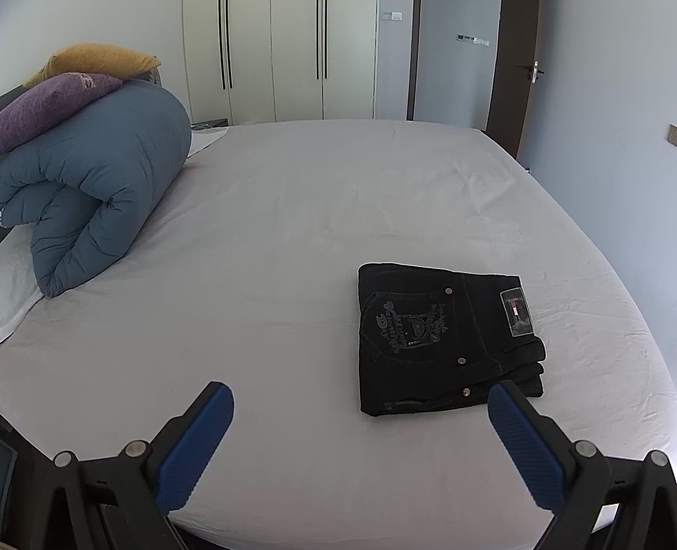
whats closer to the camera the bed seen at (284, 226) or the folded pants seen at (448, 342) folded pants
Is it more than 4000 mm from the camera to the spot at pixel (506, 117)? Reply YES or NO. NO.
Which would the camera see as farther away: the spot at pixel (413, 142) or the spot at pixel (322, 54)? spot at pixel (322, 54)
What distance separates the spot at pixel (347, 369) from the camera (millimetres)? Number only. 410
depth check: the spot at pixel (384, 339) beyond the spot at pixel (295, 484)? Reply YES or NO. YES.
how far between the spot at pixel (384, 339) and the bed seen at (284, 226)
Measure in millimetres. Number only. 405
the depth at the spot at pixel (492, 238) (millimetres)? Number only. 641
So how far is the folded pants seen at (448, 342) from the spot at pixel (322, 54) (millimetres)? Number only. 2729
